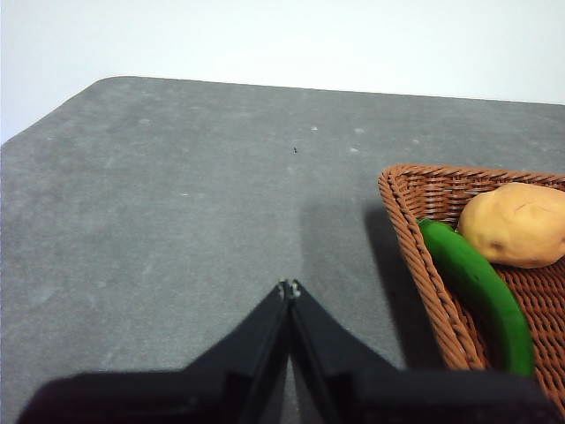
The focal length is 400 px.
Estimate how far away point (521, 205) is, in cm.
29.7
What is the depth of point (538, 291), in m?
0.305
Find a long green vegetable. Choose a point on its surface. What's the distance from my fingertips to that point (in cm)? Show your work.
Where the fingertips would meet: pixel (288, 293), depth ≈ 13.3 cm
Long green vegetable: pixel (481, 286), depth ≈ 26.6 cm
Ahead = object depth - fingertip depth = 26.6 - 13.3 = 13.3 cm
Right of the fingertips ≈ 12.7 cm
Down from the fingertips ≈ 2.2 cm
Distance = sqrt(ahead^2 + right^2 + down^2) = sqrt(13.3^2 + 12.7^2 + 2.2^2) = 18.5 cm
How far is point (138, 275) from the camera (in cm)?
30.8
